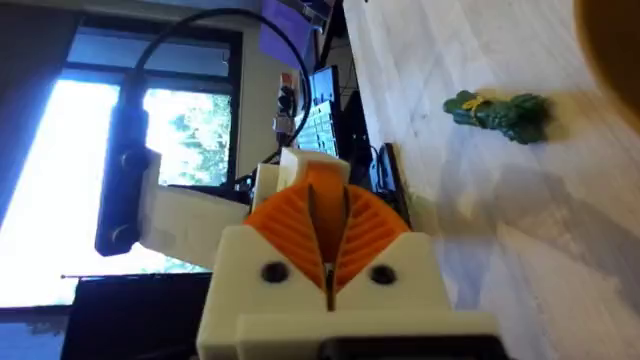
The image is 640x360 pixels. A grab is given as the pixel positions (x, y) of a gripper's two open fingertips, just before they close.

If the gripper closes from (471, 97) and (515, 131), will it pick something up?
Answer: No

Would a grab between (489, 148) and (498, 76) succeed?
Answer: Yes

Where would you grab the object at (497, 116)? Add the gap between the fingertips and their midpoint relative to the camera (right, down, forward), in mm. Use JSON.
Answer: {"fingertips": [[488, 142], [500, 84]], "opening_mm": 46, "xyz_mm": [135, -48, 289]}

